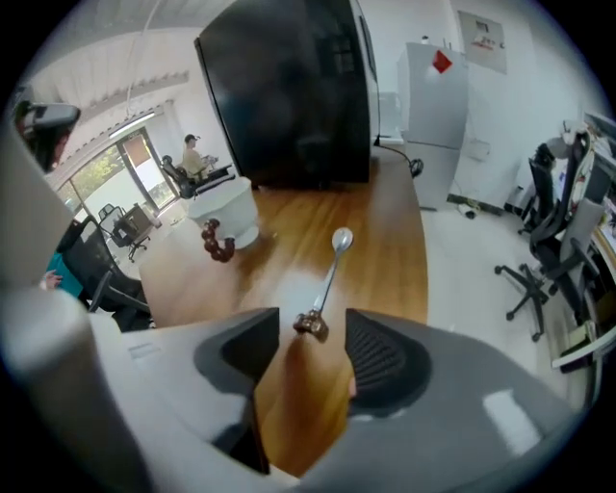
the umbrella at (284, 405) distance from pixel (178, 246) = Umbrella not found.
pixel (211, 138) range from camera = 242.6 cm.
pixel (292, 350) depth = 11.0 cm.
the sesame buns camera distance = Not in frame.
